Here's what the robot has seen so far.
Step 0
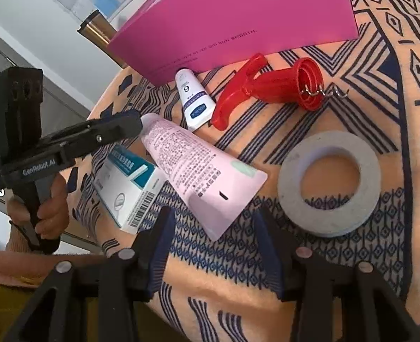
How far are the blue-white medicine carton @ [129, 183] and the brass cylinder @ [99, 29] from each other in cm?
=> 51.1 centimeters
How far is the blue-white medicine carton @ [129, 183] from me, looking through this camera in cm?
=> 19.7 centimeters
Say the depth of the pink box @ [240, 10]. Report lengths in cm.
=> 15.2 centimeters
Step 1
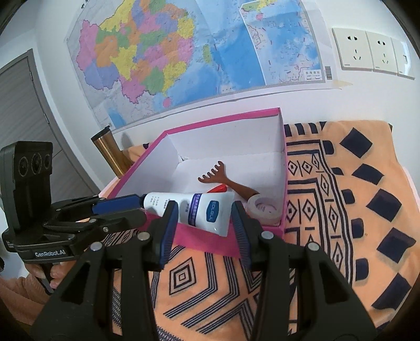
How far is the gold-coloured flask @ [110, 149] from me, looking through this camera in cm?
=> 51.8 centimeters
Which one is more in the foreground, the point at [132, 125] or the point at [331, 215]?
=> The point at [331, 215]
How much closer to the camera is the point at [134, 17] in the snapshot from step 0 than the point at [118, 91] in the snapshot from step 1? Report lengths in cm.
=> 22.0 centimeters
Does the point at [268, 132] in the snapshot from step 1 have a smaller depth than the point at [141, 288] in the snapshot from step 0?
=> No
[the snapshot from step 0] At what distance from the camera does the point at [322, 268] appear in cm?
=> 6.7 centimeters
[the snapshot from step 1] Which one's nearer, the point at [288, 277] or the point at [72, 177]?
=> The point at [288, 277]
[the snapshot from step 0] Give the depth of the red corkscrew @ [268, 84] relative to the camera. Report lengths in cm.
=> 14.2 centimeters
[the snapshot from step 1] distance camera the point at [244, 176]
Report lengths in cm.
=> 32.2 centimeters
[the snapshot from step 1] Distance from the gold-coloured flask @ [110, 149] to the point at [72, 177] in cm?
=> 104.7 centimeters
